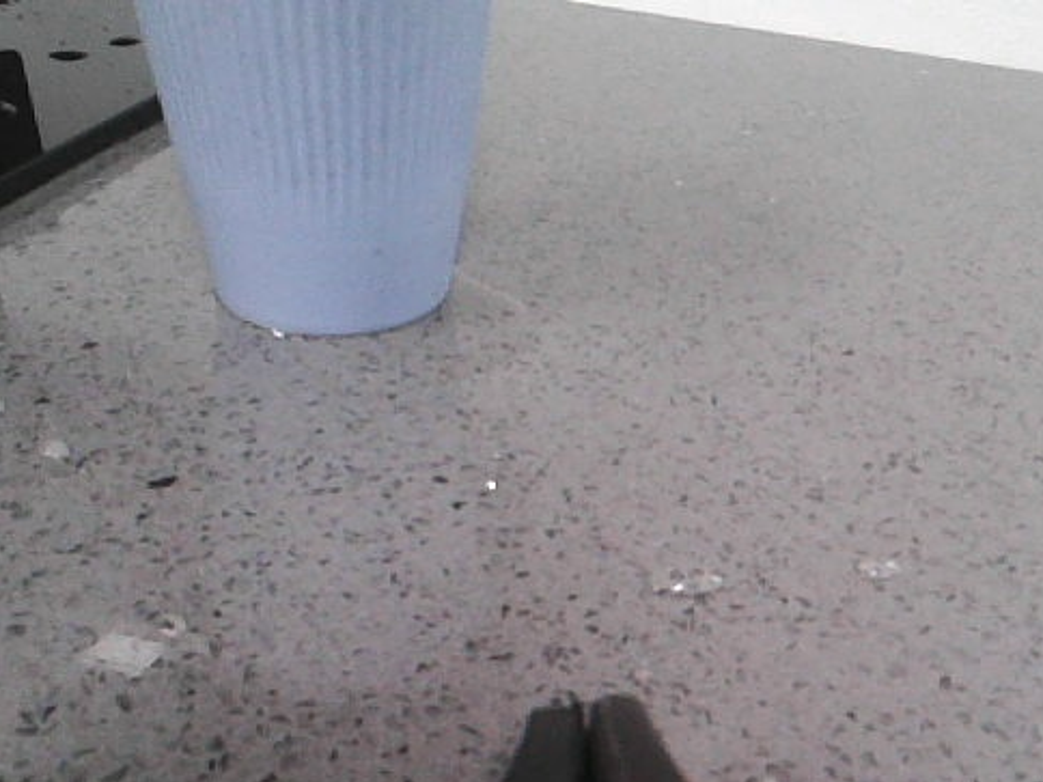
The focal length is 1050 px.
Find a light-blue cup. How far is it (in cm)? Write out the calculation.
Position in the image: (322, 117)
Endpoints: (182, 166), (470, 166)
Apparent span = 470 − 182 = 288 px
True span ≈ 5.8 cm
Distance from the camera = focal length × true span ÷ apparent span = 1050 × 5.8 ÷ 288 = 21.1 cm
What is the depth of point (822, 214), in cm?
33.2
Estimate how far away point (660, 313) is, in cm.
26.9
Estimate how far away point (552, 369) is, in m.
0.241
